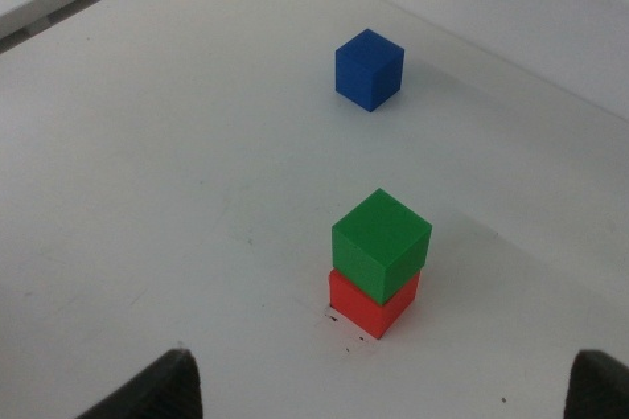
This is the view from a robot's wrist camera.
Q1. The green cube at pixel <381, 235> — how far ahead of the fingertips along the approach axis? Roughly is fine. Write numbers in words.
A1. Eleven inches

Q2. Follow the gripper's pointing line: does it get within 2 inches of the green cube at pixel <381, 235>? Return a boolean.
A2. False

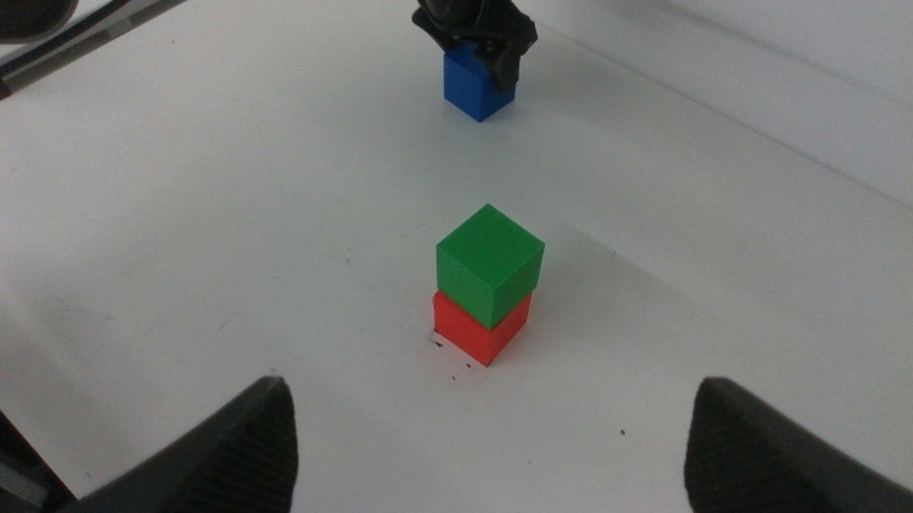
Q3. The green cube at pixel <490, 254> — how far ahead of the fingertips along the approach axis? Roughly is fine. Write numbers in words.
A3. Eleven inches

Q4. Follow the gripper's pointing line: does it get within 1.3 inches of the green cube at pixel <490, 254>? Return a boolean.
A4. False

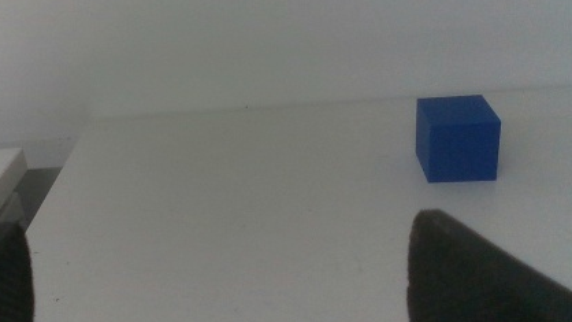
Q5. The blue cube at pixel <456, 121> — how far ahead of the fingertips along the approach axis? Roughly is fine. Write numbers in words.
A5. Thirteen inches

